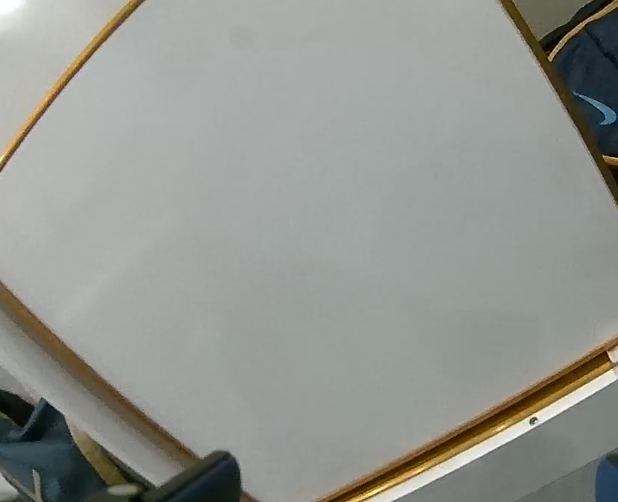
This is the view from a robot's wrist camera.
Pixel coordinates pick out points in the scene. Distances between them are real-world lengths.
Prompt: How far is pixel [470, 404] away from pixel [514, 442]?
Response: 6.7 centimetres.

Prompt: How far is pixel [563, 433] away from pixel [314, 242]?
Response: 34.4 centimetres.

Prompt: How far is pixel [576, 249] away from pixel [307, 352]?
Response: 28.7 centimetres.

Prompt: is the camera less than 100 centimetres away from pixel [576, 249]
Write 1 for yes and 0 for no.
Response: 1

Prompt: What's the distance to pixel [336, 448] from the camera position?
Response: 61.9 centimetres.

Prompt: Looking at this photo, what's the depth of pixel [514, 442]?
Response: 55.1 centimetres.

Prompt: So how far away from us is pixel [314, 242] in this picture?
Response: 50.2 centimetres.

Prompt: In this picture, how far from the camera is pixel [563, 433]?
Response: 54.0 centimetres.

